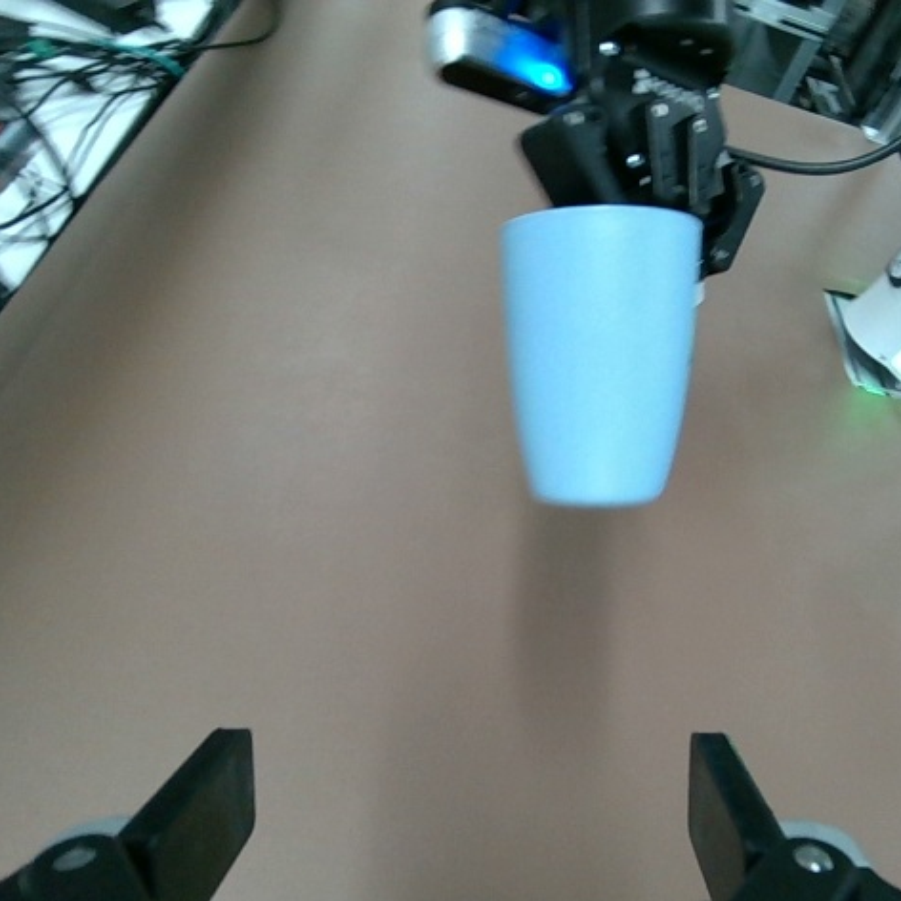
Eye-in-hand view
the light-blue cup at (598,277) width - 2.9 inches
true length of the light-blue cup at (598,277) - 4.5 inches
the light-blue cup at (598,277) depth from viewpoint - 10.9 inches
